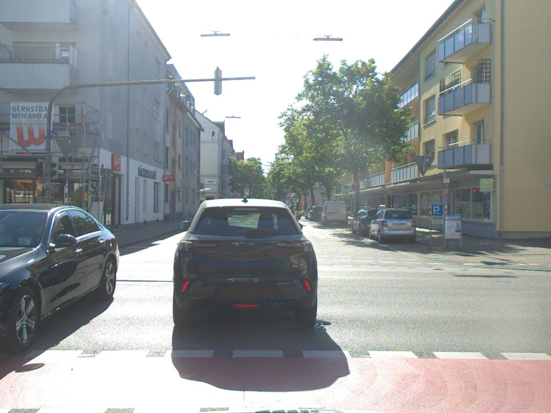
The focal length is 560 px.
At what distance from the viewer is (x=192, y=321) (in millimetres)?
6420

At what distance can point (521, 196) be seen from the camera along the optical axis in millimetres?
26317

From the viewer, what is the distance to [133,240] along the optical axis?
78.8 ft

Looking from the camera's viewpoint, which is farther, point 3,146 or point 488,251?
point 3,146

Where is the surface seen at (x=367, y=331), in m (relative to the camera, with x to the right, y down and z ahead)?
(1.10, 1.43, 6.71)

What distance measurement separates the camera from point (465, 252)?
19.3m

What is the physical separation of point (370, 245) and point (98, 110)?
44.6 ft

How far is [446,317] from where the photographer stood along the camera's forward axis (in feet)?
24.4

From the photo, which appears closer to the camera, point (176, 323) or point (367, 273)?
point (176, 323)

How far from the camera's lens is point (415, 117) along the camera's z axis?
4476 centimetres

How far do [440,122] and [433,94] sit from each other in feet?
9.34

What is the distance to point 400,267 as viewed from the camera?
1375cm

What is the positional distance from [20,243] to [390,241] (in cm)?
2011

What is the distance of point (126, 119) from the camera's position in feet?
100

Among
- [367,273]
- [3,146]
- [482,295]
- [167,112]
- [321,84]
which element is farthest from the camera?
[167,112]

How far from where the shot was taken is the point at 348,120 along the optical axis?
3264 centimetres

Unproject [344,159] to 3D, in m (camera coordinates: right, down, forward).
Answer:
(4.33, -2.77, 34.64)

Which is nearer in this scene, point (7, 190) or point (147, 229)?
point (7, 190)

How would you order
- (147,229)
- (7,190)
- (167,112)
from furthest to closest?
(167,112)
(147,229)
(7,190)

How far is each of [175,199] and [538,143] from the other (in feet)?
99.9

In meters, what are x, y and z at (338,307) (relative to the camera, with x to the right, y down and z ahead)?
(0.92, 1.41, 8.17)

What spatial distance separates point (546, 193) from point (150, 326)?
24272 millimetres

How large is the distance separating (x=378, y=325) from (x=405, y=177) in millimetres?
36808
